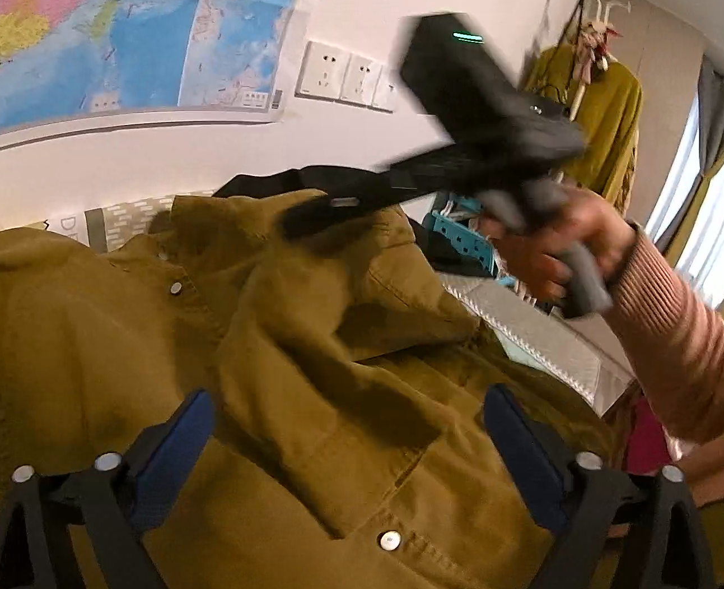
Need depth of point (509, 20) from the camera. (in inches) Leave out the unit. 27.9
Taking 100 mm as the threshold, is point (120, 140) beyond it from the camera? Yes
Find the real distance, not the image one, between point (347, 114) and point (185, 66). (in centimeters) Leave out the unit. 29.5
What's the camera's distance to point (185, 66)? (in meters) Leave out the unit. 0.283
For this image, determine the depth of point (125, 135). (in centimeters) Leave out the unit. 28.0
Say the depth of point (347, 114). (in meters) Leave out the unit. 0.519
